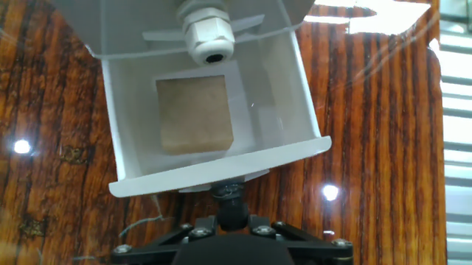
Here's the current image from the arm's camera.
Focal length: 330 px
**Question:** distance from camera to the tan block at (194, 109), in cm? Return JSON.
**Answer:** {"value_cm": 27.3}

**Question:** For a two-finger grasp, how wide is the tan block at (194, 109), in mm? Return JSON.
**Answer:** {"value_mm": 56}

